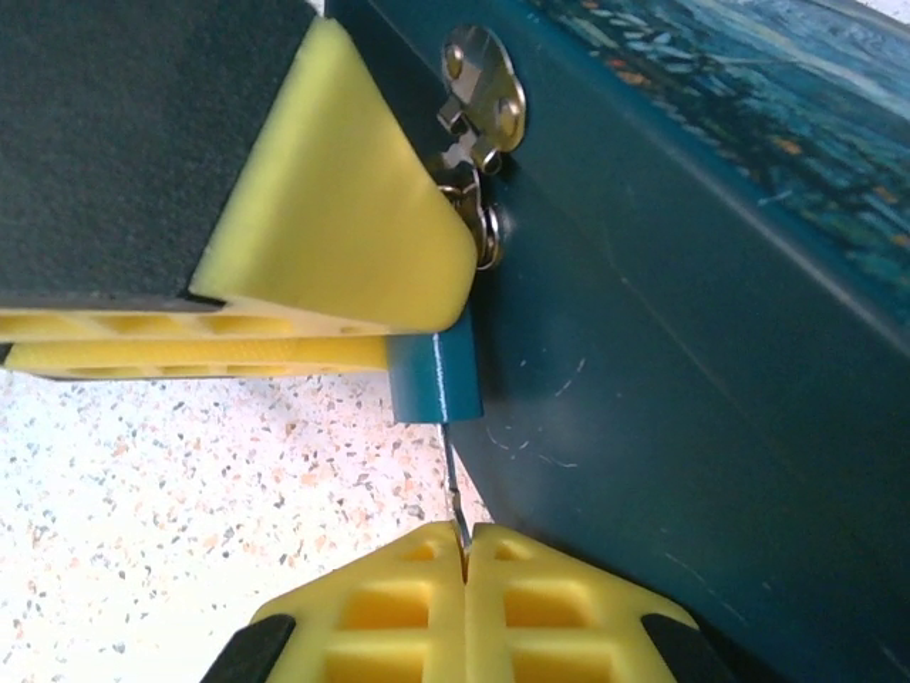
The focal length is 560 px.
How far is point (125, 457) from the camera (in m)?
0.193
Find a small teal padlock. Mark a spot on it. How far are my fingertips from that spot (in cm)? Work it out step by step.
Where the fingertips would meet: at (465, 554), depth ≈ 9.3 cm
Small teal padlock: at (427, 373), depth ≈ 8.4 cm
Ahead = object depth - fingertip depth = 8.4 - 9.3 = -0.9 cm
Right of the fingertips ≈ -0.6 cm
Down from the fingertips ≈ -3.1 cm
Straight-line distance = sqrt(ahead^2 + right^2 + down^2) = sqrt((-0.9)^2 + (-0.6)^2 + (-3.1)^2) = 3.3 cm
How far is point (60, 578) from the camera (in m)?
0.175
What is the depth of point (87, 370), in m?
0.090
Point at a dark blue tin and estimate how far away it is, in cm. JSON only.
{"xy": [683, 286], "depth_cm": 5.3}
